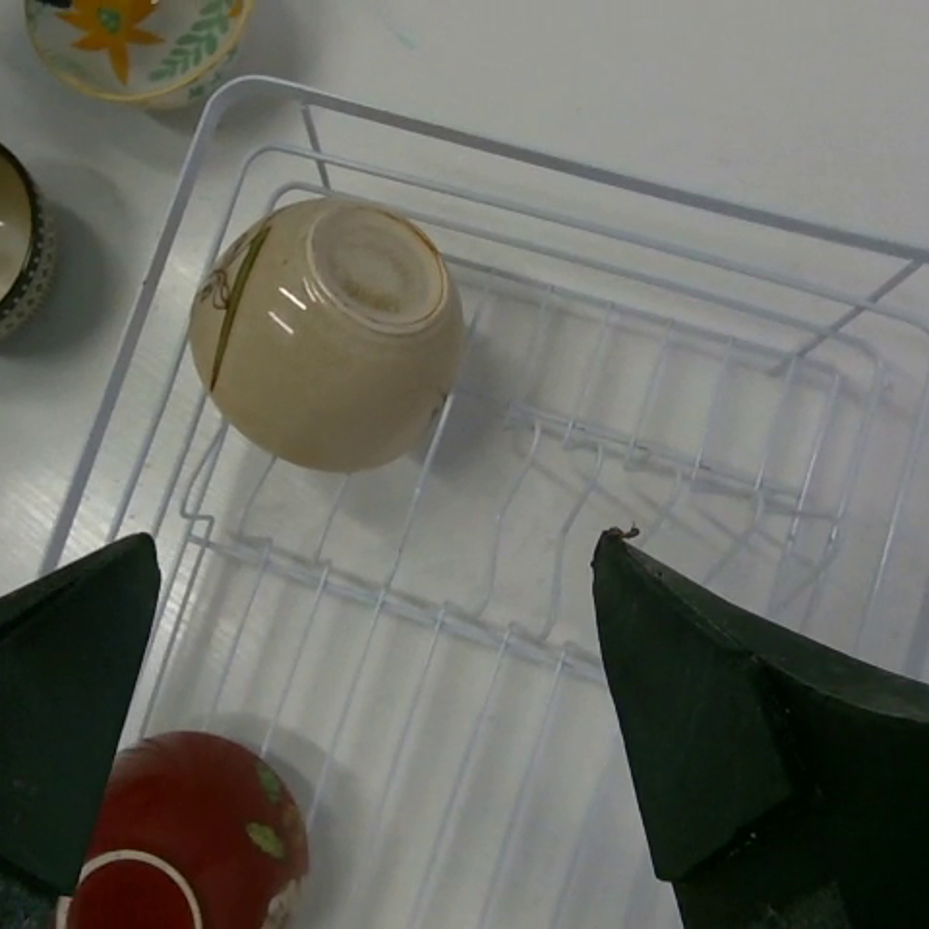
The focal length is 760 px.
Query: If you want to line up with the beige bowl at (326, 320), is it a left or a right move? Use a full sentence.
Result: To center on the beige bowl at (326, 320), the arm must translate left.
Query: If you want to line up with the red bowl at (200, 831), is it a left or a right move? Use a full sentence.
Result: To center on the red bowl at (200, 831), the arm must translate left.
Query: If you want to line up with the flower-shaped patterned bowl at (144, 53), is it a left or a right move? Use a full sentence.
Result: To center on the flower-shaped patterned bowl at (144, 53), the arm must translate left.
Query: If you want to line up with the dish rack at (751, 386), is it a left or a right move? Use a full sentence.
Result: To center on the dish rack, the arm must translate right.
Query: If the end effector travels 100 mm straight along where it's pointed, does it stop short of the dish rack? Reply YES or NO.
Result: YES.
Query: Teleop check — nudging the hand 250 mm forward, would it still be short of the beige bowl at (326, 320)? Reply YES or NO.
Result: NO.
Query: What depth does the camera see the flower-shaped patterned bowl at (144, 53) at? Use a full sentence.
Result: The flower-shaped patterned bowl at (144, 53) sits 422 mm from the camera.
